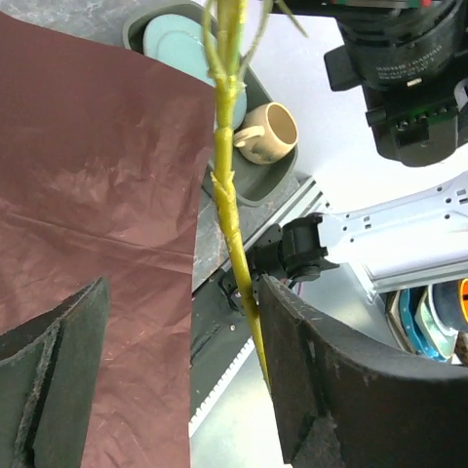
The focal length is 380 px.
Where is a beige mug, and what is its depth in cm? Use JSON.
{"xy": [269, 131], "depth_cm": 64.3}
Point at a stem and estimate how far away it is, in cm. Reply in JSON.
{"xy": [227, 185], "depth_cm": 12.1}
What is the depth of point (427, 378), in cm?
4.3
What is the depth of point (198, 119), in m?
0.567
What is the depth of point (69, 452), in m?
0.093
